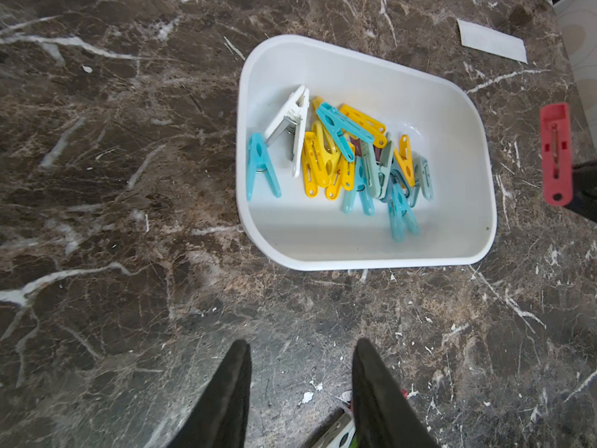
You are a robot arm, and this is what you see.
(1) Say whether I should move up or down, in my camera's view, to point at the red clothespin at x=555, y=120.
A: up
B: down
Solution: A
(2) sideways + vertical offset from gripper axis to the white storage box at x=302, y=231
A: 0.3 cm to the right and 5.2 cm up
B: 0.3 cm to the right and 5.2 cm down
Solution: B
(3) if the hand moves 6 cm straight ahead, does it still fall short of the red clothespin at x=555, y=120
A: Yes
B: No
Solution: A
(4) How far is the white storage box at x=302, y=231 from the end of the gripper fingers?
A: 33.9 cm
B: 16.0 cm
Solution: B
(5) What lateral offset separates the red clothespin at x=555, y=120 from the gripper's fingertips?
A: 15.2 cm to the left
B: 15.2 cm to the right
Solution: B
